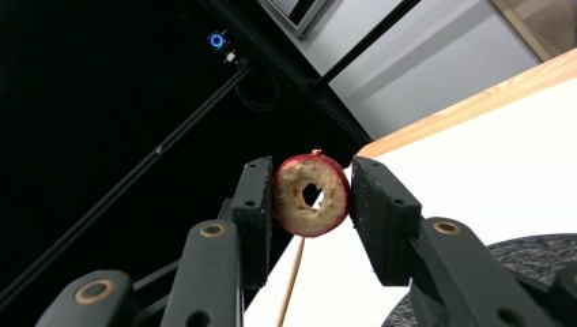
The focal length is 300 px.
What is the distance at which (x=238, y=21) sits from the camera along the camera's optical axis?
1399 mm

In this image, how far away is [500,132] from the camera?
0.297m

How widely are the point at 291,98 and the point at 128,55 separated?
2.558ft

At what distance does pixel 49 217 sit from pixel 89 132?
331mm

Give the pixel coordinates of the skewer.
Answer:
(293, 275)

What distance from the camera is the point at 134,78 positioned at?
1258 mm

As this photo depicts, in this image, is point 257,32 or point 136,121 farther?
point 257,32

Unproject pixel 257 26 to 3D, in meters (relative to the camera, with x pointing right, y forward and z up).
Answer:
(-0.152, 1.494, 0.691)

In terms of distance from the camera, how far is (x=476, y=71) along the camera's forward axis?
51.12 inches

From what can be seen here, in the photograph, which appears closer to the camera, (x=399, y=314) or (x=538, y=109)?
(x=399, y=314)

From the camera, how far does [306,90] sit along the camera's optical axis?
1498 mm

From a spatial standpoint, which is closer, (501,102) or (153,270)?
(501,102)

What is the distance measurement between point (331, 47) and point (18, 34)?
1.331 m

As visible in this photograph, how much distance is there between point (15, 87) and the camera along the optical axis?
1057 mm

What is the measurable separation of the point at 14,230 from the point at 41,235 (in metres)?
0.074

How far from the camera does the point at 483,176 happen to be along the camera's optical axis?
0.272 m

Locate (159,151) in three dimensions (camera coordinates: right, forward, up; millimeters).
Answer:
(-524, 1209, 46)

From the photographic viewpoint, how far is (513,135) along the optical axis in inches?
10.92
